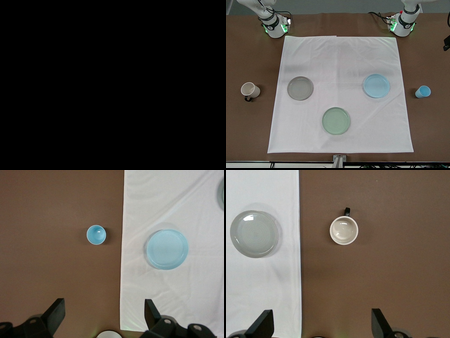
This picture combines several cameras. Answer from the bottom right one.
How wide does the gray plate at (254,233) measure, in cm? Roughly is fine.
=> Somewhere near 18 cm.
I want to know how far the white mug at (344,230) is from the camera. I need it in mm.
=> I'd say 633 mm.
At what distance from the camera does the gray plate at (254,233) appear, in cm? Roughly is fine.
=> Close to 64 cm.
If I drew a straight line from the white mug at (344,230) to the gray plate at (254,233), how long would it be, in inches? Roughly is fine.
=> The distance is about 14 in.
